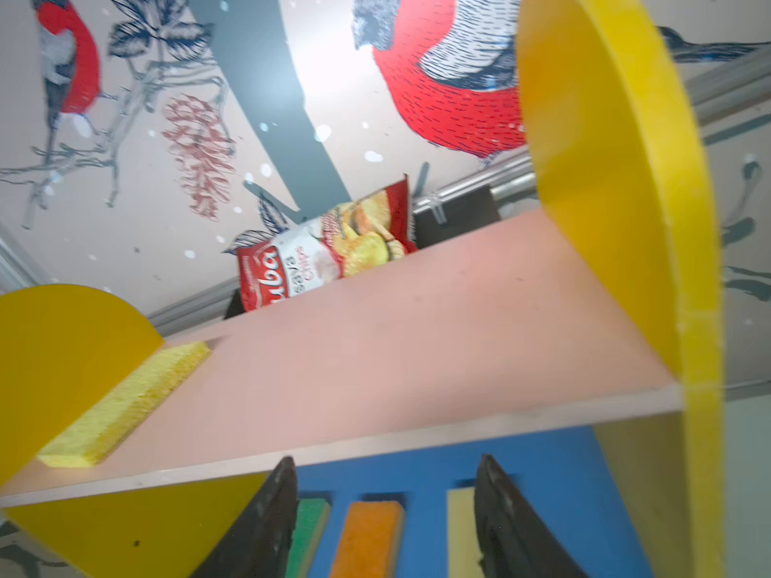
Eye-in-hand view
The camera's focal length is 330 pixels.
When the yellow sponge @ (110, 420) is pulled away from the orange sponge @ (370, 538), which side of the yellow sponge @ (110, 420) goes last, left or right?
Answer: right
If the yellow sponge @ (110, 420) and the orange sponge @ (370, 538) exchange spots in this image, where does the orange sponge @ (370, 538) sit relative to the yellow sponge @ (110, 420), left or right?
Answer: left
